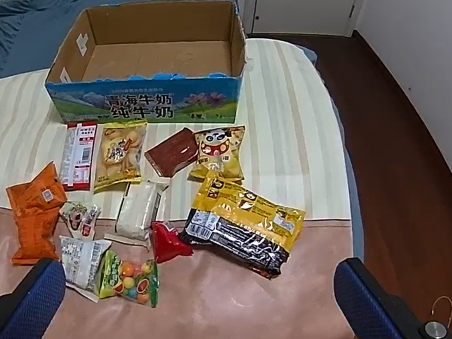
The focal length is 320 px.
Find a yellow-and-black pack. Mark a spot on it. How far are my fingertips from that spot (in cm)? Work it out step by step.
Where the fingertips would meet: at (202, 256), depth ≈ 12.9 cm
Yellow-and-black pack: at (244, 228), depth ≈ 43.5 cm
Ahead = object depth - fingertip depth = 43.5 - 12.9 = 30.6 cm
Right of the fingertips ≈ 6.0 cm
Down from the fingertips ≈ 4.7 cm
Straight-line distance = √(ahead² + right² + down²) = √(30.6² + 6.0² + 4.7²) = 31.5 cm
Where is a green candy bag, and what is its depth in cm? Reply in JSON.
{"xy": [130, 277], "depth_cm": 42.6}
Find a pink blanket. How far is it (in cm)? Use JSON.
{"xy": [228, 315], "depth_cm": 40.9}
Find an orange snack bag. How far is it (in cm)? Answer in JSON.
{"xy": [34, 215], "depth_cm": 46.3}
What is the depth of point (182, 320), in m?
0.406
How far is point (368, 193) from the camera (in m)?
1.354
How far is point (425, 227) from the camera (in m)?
1.261
